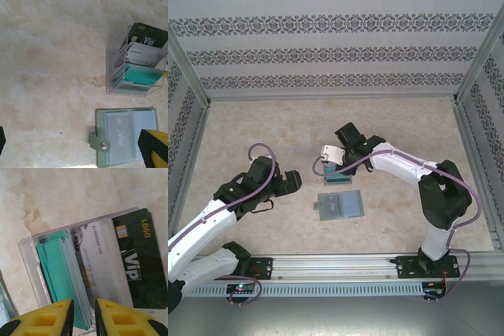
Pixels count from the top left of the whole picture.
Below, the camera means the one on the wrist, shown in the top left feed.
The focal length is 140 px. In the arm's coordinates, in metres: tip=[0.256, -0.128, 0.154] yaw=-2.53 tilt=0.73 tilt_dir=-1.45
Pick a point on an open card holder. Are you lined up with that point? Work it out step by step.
Open card holder: pixel (125, 137)
Going straight down, the gripper lands at: (37, 120)
Offset right in the picture ≈ 0.173 m
Offset up in the picture ≈ -0.036 m
Picture right, in the arm's axes = (cos(yaw), sin(yaw)) = (cos(-2.53), sin(-2.53)) = (-0.819, -0.574)
Picture up, in the arm's axes = (-sin(yaw), cos(yaw)) = (0.574, -0.819)
Move = offset right · picture right + offset up · picture up = 0.173 · (-0.819, -0.574) + (-0.036) · (0.574, -0.819) = (-0.162, -0.070) m
Target = tip + move = (0.256, -0.128) + (-0.162, -0.070) = (0.094, -0.198) m
Length of the move = √((-0.162)² + (-0.070)²) = 0.176 m
Lined up (within 0.02 m)? 0.176 ≥ 0.02, so no
